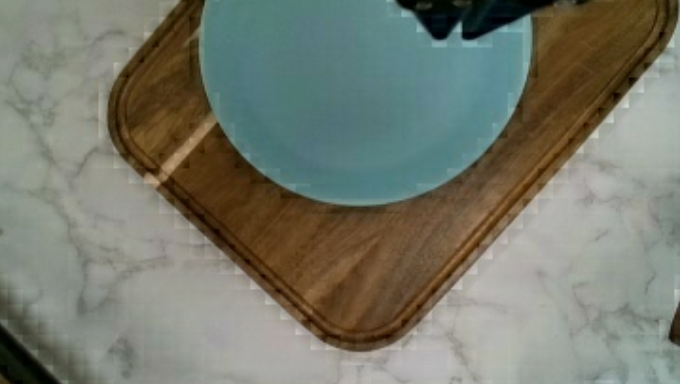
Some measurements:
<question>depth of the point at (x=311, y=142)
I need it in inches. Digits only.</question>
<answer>18.0</answer>
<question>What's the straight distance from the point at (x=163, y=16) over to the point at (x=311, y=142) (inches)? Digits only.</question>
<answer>6.8</answer>
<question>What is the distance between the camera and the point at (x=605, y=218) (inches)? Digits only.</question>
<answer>17.8</answer>
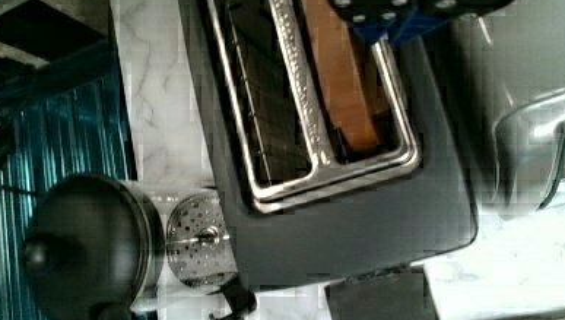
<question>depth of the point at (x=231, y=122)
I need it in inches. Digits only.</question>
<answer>10.7</answer>
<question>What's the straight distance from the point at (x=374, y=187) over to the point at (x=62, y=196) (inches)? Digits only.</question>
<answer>7.6</answer>
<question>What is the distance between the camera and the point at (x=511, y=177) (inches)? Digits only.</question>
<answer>8.5</answer>
